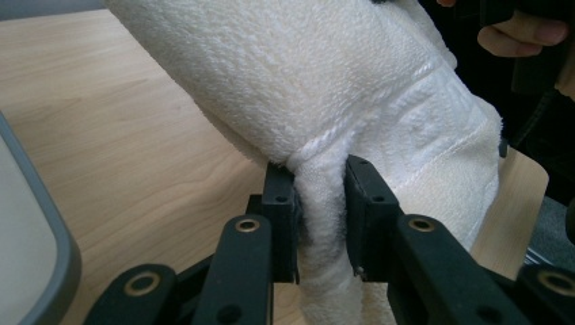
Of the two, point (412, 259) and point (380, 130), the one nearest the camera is point (412, 259).
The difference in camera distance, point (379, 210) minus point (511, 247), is -200 mm.
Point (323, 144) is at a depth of 93 mm.
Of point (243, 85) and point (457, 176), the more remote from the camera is point (457, 176).
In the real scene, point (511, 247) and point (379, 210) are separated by 282 mm, point to point.
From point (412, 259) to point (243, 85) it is 59 mm.
